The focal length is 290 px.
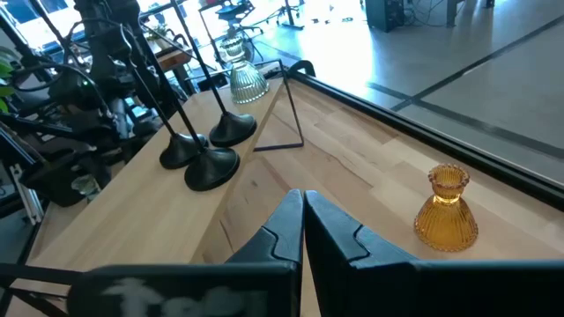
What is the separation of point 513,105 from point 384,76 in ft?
3.307

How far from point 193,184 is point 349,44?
3493mm

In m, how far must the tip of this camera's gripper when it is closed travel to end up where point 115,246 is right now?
0.256

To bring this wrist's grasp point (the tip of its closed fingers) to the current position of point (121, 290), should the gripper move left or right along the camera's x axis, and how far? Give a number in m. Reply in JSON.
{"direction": "left", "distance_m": 0.029}

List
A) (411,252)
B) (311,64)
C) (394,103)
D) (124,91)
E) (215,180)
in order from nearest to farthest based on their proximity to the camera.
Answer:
(215,180) → (411,252) → (124,91) → (311,64) → (394,103)

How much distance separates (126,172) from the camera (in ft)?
1.310

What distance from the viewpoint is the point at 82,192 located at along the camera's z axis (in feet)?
2.178

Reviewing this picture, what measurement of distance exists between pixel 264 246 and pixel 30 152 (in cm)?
85.5

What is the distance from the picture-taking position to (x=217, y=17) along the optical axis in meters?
3.545

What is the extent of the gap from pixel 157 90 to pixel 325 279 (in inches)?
28.41

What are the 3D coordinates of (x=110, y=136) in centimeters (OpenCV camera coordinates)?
(-31.1, -4.2, 52.1)

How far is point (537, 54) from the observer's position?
2111 millimetres

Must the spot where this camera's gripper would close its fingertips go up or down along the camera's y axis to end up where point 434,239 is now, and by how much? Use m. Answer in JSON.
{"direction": "down", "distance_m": 0.077}

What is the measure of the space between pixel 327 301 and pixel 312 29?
458.2cm

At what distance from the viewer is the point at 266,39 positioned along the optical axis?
4.436 meters

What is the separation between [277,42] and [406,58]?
2.007 metres

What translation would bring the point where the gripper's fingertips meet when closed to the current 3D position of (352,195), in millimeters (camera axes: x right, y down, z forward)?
(101, 36, 334)

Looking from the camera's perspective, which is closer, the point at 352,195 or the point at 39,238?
the point at 352,195

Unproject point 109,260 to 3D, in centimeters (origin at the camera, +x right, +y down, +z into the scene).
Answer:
(-16.2, 9.6, 27.0)

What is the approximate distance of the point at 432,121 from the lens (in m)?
1.865

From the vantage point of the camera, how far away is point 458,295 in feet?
0.116

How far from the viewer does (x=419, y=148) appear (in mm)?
480

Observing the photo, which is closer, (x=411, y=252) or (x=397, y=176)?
(x=411, y=252)

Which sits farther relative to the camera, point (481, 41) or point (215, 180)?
point (481, 41)

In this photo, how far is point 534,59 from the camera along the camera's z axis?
2.073 metres

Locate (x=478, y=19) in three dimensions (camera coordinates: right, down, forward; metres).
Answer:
(2.003, -1.413, 2.870)

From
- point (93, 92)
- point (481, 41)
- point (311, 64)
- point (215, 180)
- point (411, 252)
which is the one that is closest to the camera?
point (215, 180)
